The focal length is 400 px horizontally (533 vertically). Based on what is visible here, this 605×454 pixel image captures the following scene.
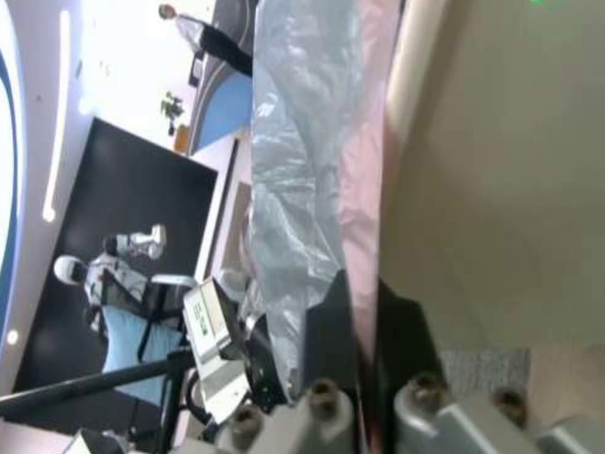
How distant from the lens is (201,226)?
5596 millimetres

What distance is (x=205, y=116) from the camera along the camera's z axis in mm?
5353

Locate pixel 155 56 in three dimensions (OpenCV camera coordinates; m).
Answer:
(-1.856, -1.629, 5.356)

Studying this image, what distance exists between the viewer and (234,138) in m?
5.903

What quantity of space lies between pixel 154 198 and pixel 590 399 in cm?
555.5

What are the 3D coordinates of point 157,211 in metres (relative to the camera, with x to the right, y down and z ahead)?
(-1.895, -0.150, 5.461)

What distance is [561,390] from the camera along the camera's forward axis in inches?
18.34

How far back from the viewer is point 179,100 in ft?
18.160

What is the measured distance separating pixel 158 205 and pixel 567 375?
549.4 cm

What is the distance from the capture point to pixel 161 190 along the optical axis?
552.2 cm

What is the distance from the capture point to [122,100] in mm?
5390

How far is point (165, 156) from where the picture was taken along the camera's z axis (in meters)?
5.612

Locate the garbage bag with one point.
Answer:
(304, 124)
